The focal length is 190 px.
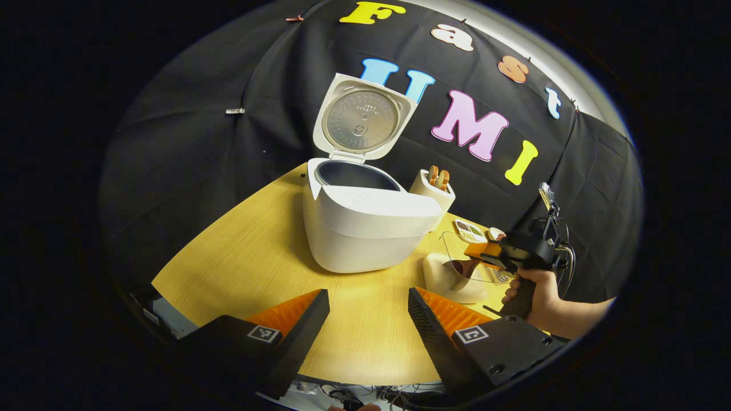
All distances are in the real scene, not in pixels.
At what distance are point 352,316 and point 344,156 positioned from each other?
42.6 cm

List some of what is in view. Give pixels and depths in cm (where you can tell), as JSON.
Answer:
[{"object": "spoon", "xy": [463, 266]}, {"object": "white rice cooker", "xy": [365, 228], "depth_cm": 25.5}]

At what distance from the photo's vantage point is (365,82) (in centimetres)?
31.9

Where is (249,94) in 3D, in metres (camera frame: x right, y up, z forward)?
(-0.538, 0.600, 0.545)

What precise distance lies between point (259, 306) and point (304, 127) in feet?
2.482

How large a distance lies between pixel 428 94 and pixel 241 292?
935 millimetres

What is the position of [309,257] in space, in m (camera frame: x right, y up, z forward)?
(-0.117, -0.115, 0.353)

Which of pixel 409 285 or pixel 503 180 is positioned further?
pixel 503 180

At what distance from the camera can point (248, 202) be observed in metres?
0.433

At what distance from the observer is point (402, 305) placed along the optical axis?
0.309 metres

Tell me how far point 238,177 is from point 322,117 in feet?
2.194

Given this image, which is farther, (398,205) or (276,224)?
(276,224)

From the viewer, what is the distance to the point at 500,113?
57.7cm

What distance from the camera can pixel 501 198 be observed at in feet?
2.684

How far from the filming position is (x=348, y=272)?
1.056 ft

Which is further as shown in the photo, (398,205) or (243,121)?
(243,121)

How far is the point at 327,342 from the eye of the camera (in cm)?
20.2

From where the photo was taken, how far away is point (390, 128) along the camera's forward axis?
0.448 meters
